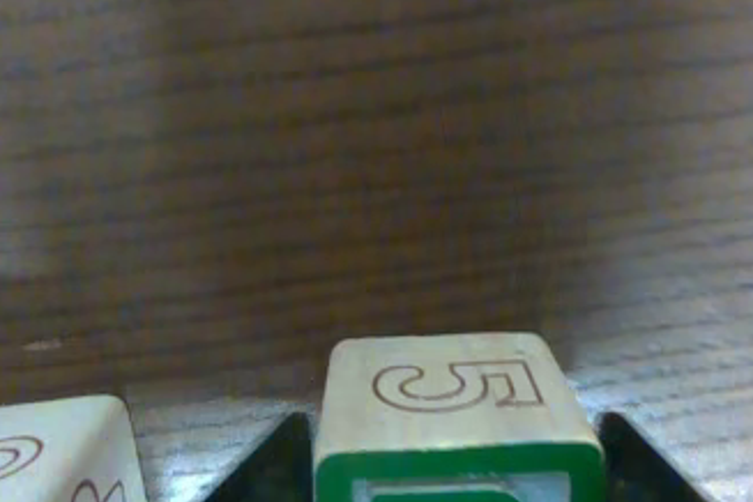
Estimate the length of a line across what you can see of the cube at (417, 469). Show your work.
Actual span ≈ 2.9 cm
Edges: (316, 469), (602, 469)
Apparent span = 602 - 316 = 286 px
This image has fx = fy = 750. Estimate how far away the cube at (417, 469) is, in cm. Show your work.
Depth = focal length × actual span / apparent span = 750 × 2.9 / 286 = 7.6 cm
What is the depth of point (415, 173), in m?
0.10
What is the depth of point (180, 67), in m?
0.10
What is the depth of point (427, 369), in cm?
9.3
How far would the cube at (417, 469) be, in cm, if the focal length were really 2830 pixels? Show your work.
Depth = focal length × actual span / apparent span = 2830 × 2.9 / 286 = 28.7 cm
